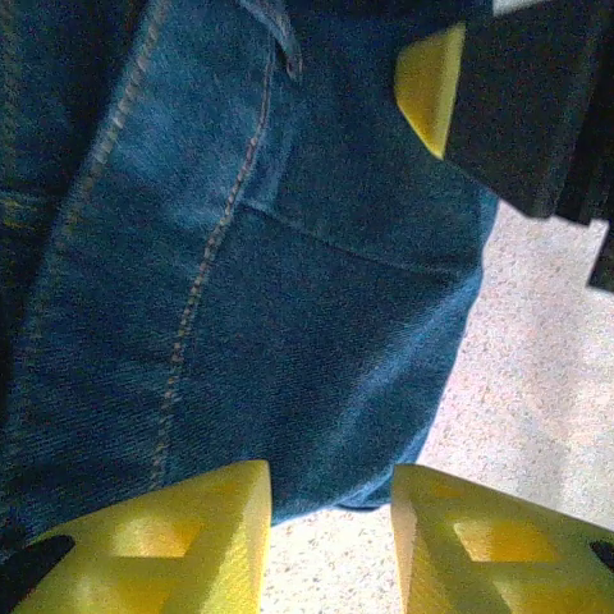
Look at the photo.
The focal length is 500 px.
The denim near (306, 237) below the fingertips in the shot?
No.

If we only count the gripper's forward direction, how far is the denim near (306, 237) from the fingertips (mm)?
92

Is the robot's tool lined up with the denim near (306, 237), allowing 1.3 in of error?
Yes.

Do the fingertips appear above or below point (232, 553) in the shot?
Above.

